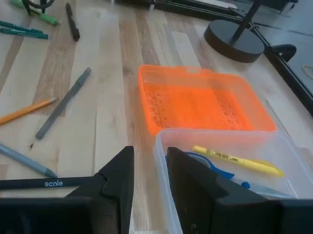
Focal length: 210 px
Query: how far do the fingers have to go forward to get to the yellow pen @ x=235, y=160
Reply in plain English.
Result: The yellow pen @ x=235, y=160 is 6.4 inches ahead.
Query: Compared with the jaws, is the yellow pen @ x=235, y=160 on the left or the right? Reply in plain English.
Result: Going by the photo, right.
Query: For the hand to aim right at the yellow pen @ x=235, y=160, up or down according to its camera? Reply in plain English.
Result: It has to go down to point at the yellow pen @ x=235, y=160.
